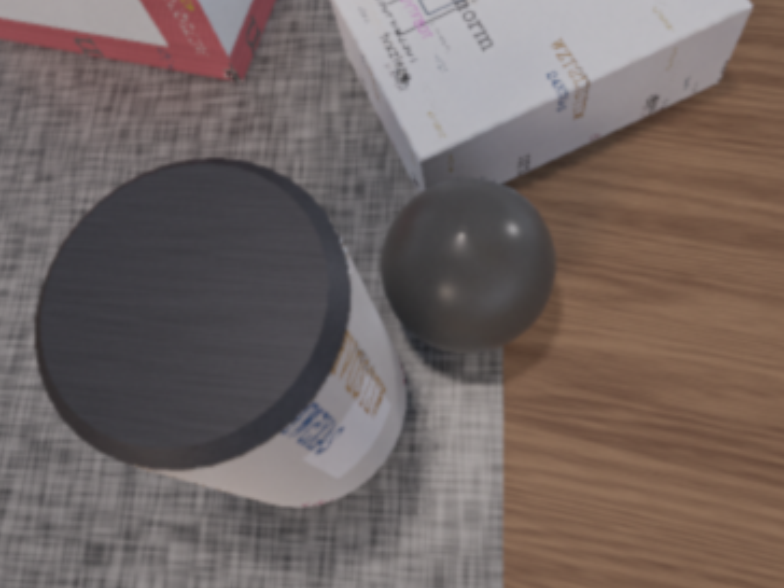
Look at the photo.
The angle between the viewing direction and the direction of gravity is 22 degrees.
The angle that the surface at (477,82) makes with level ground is 0 degrees.
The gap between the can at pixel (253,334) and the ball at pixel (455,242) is 0.5 centimetres.
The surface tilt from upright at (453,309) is 40 degrees.
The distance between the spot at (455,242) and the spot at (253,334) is 8.0 centimetres.
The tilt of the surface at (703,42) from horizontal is 89 degrees.
